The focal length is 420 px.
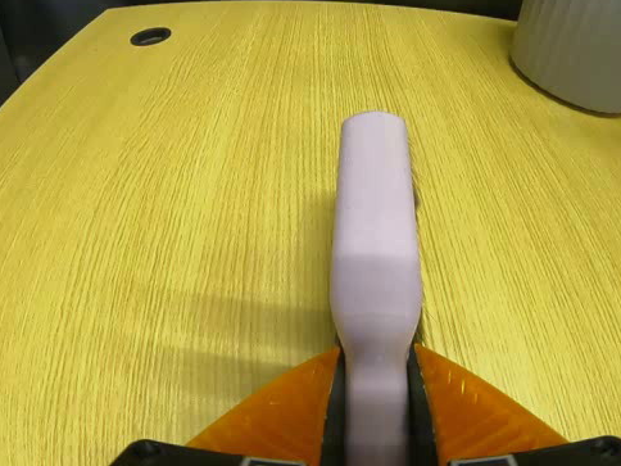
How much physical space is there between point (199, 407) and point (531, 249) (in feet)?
0.745

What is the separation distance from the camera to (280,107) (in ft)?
1.098

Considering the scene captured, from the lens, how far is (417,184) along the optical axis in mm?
281

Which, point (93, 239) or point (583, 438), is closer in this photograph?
point (583, 438)

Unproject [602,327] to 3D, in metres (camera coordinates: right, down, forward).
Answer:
(0.176, 0.074, 0.203)

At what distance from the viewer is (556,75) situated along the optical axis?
34.3cm

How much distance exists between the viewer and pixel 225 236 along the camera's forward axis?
0.249m

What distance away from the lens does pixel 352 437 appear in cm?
12.1

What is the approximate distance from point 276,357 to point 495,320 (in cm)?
12.4

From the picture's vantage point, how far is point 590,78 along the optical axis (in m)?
0.320

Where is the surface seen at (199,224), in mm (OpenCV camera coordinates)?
(-71, -5, 256)

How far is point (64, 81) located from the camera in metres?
0.369

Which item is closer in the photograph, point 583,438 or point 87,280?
point 583,438

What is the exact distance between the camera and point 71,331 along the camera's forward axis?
204mm

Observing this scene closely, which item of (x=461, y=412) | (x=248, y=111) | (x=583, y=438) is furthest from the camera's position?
(x=248, y=111)

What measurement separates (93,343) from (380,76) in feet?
1.173

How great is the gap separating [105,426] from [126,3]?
2.471ft

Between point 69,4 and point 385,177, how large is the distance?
2.698ft

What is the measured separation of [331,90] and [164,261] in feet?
0.755

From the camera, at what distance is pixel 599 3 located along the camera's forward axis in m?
0.251

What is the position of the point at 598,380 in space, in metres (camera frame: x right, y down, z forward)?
(0.160, 0.105, 0.182)

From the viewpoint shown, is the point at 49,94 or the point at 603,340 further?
the point at 49,94

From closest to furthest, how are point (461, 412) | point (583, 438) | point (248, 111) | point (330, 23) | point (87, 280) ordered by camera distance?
point (461, 412) → point (583, 438) → point (87, 280) → point (248, 111) → point (330, 23)
